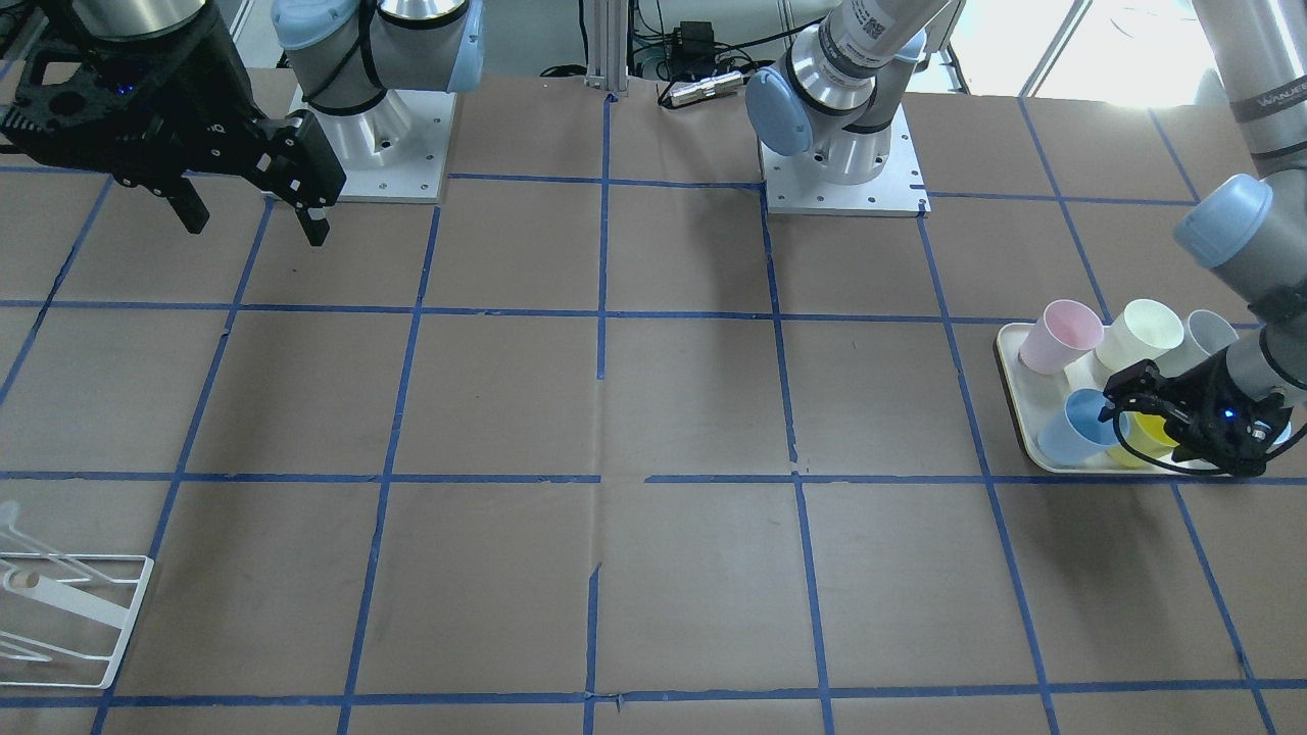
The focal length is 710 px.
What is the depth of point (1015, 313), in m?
0.999
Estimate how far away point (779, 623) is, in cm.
77.7
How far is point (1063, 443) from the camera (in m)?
0.849
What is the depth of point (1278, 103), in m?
0.625
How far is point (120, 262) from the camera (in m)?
0.978
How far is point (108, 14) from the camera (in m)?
0.362
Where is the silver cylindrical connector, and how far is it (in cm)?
(704, 88), 117.9 cm
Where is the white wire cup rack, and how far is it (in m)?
(89, 606), 0.691 m
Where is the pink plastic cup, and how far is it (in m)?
(1065, 329), 0.937 m
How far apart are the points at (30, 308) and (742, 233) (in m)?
0.959
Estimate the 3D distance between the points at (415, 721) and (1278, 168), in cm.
96.8
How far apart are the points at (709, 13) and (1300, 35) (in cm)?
200.9
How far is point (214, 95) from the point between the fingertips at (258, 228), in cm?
13.4
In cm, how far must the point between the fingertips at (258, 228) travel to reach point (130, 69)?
15.9
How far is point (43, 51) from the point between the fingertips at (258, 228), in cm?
17.5
